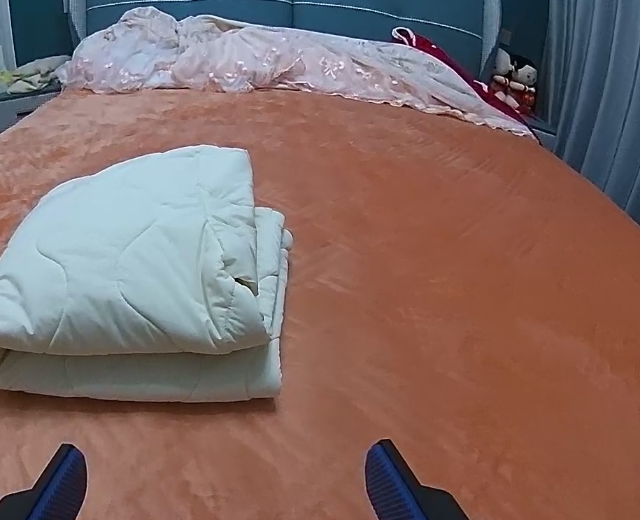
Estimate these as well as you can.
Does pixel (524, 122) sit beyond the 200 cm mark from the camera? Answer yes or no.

No.

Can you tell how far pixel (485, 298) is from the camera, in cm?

Roughly 50.7 cm.

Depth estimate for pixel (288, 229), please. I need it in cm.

Roughly 57.2 cm.

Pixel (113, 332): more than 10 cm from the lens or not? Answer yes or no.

Yes.

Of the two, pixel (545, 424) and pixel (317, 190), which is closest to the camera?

Pixel (545, 424).

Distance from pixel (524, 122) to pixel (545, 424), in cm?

Roughly 151.3 cm.

